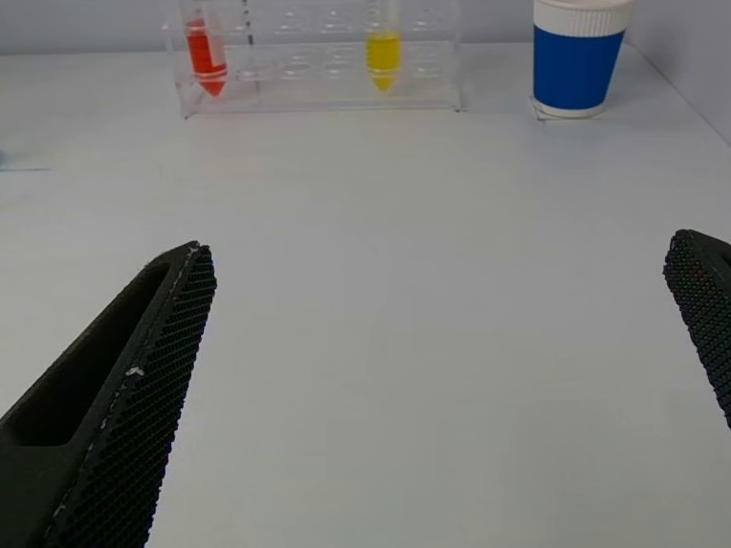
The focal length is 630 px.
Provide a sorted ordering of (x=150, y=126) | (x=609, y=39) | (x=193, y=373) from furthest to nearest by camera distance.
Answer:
(x=150, y=126) → (x=609, y=39) → (x=193, y=373)

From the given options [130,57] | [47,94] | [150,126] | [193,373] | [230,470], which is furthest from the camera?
[130,57]

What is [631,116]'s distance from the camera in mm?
497

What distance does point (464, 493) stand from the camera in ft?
0.777

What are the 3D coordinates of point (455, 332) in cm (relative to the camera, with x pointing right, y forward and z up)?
(4.5, 30.9, -2.9)

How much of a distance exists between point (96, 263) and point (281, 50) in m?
0.367

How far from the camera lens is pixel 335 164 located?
0.455 m

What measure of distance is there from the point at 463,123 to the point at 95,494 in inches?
18.22

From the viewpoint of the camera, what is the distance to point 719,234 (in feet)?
1.194

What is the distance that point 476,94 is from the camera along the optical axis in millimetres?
546

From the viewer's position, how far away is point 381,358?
0.297 metres

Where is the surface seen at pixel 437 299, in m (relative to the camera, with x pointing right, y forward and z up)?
(0.039, 0.328, -0.014)

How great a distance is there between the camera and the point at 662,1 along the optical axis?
1.845ft

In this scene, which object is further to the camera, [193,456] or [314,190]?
[314,190]

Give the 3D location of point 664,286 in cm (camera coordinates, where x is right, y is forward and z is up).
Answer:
(16.1, 32.7, -0.7)

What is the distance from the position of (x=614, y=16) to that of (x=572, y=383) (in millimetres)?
300

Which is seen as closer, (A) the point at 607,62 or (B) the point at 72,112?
(A) the point at 607,62

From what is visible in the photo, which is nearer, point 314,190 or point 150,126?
point 314,190

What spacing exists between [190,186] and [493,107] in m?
0.256

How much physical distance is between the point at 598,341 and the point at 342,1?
0.495 m

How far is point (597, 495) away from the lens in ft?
0.762

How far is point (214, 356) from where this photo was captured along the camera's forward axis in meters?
0.304

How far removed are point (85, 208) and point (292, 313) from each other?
0.615 feet
